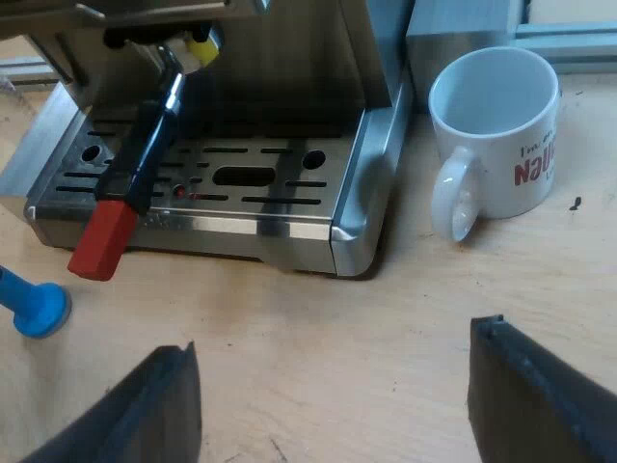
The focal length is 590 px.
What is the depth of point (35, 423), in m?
0.470
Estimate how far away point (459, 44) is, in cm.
45.7
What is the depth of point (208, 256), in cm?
50.8
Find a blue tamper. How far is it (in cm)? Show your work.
Location: (40, 306)
Edge pixels: (21, 332), (36, 285)
Apparent size = √((36 - 21)² + (332 - 285)²) = 49 px
Real size ≈ 4.3 cm
Depth = focal length · real size / apparent size = 590 · 4.3 / 49 = 51.8 cm
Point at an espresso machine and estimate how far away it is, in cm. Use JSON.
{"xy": [222, 127], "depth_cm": 50.6}
